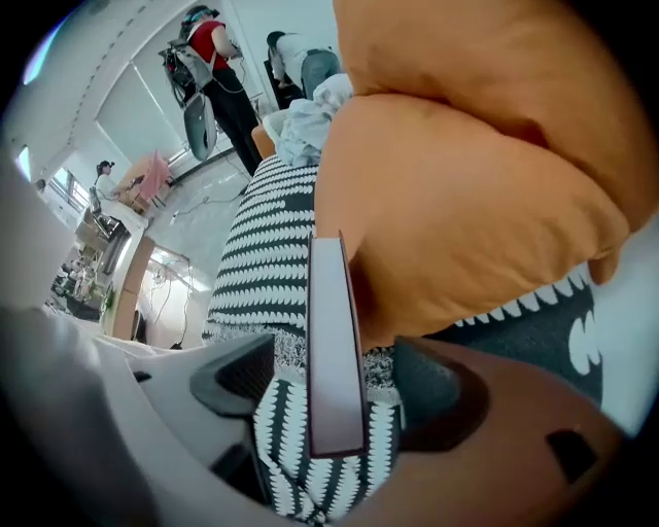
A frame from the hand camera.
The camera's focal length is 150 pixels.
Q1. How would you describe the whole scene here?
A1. It is a fisheye view of a bright room with white walls and a shiny pale floor. In front, a gripper holds a slim rectangular object near plump orange cushions on black and white patterned fabric. Farther back, a few people are standing, bending over or sitting, and there are cluttered desks on the left.

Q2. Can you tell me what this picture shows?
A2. A gripper holds a thin, flat, book-like object over a black and white patterned fabric beside orange cushions, with people in the room behind.

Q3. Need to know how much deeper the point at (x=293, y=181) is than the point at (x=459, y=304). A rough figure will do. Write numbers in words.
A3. Forty-seven centimetres

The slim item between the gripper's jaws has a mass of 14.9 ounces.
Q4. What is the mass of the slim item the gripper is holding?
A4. 14.9 ounces

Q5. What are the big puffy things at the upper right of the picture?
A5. They are orange cushions.

